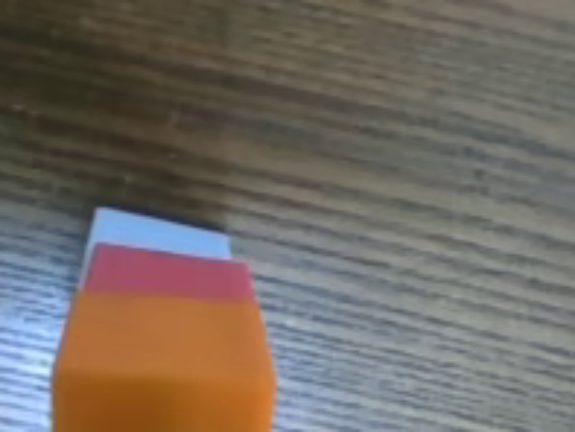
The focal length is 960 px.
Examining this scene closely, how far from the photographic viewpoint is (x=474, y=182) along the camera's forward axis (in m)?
0.187

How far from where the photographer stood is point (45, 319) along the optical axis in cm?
18.3

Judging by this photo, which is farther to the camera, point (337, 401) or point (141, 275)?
point (337, 401)

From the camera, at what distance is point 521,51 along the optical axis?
0.181 metres

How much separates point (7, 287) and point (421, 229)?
80 millimetres

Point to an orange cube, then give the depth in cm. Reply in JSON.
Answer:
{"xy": [164, 378], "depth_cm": 11.6}

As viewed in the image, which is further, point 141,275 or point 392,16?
point 392,16

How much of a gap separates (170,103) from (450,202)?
5.6 cm

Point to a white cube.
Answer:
(164, 234)

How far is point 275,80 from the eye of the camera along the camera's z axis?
0.177 meters

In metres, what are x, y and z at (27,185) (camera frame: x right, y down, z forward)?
(-0.049, -0.006, 0.175)

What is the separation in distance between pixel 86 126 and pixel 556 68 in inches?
3.37

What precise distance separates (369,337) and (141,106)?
0.064m

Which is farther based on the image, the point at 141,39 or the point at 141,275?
the point at 141,39

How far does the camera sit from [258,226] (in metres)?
0.183

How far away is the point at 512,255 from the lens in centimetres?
19.1

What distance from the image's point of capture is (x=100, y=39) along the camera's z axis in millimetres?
170

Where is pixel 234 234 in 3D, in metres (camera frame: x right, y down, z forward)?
(-0.010, 0.004, 0.183)

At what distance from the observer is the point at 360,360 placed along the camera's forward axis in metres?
0.194
